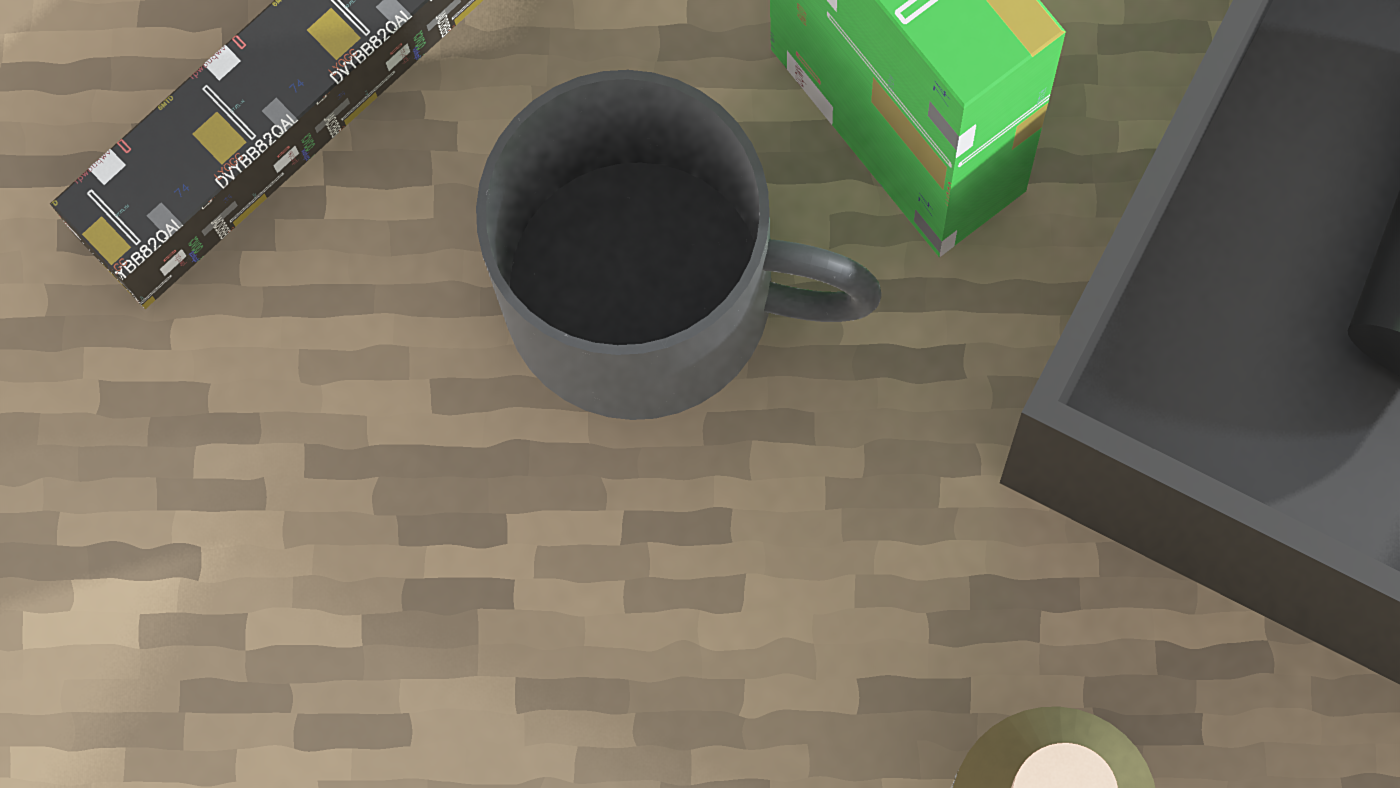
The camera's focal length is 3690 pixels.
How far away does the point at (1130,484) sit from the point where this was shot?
1116 millimetres

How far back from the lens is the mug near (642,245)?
1229 millimetres

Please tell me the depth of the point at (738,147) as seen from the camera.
1142 millimetres

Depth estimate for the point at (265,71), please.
1202 millimetres

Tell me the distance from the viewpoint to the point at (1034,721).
1091 millimetres

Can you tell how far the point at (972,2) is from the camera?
1057 millimetres

